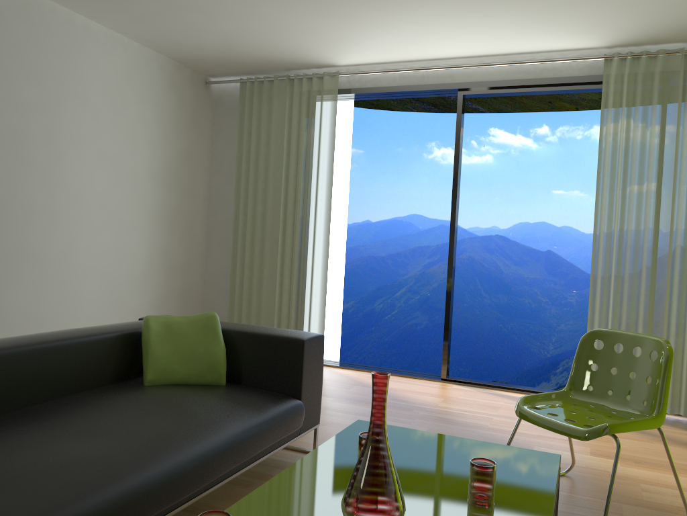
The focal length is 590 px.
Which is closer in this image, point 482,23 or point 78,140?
point 482,23

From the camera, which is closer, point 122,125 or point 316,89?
point 122,125

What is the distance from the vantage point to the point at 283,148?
5.36 meters

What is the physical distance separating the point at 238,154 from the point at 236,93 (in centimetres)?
63

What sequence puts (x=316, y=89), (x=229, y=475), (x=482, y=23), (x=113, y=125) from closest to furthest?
(x=229, y=475)
(x=482, y=23)
(x=113, y=125)
(x=316, y=89)

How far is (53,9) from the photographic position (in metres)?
4.08

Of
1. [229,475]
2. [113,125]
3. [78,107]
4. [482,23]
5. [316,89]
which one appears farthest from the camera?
[316,89]

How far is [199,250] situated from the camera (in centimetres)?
576

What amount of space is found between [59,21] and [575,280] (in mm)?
8862

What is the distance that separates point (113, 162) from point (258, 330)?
243 cm

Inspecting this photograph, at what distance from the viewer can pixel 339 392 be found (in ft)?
14.4

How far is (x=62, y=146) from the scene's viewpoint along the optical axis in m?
4.22

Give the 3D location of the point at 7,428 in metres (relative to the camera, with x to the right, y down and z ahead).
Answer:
(-1.17, 0.59, 2.06)

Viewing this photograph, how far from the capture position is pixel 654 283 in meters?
4.24

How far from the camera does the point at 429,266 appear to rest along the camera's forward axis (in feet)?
36.4

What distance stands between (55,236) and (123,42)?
164 cm

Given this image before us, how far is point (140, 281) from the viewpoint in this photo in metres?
5.03

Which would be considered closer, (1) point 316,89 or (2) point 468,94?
(2) point 468,94

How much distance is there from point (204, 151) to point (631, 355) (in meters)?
4.31

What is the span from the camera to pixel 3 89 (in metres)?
3.77

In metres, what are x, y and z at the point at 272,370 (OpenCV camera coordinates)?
(-0.35, 0.55, 2.91)

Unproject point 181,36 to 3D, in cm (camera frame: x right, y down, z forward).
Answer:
(-126, -172, 463)

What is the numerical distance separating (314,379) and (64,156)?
8.51 feet
